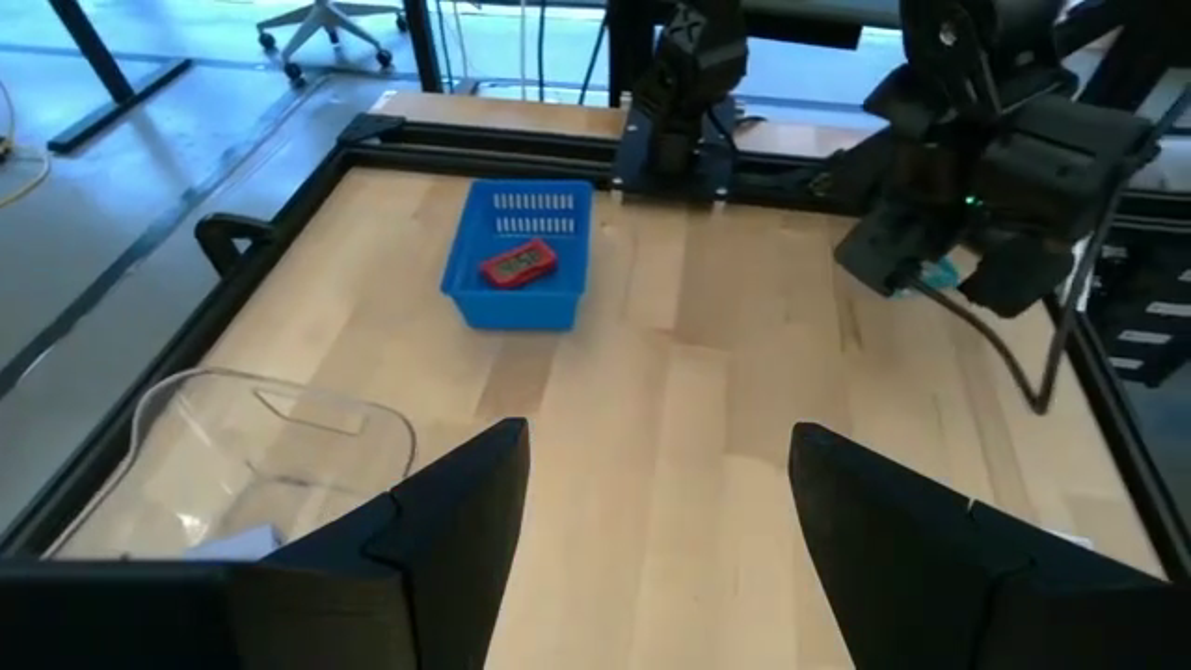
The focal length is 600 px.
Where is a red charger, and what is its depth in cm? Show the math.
Location: (527, 261)
Endpoints: (487, 281), (552, 251)
Apparent size = √((552 - 487)² + (281 - 251)²) = 72 px
True size ≈ 6.6 cm
Distance = focal length · true size / apparent size = 600 · 6.6 / 72 = 55.0 cm
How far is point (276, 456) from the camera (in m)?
0.44
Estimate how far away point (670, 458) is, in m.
0.43
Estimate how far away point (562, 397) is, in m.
0.47
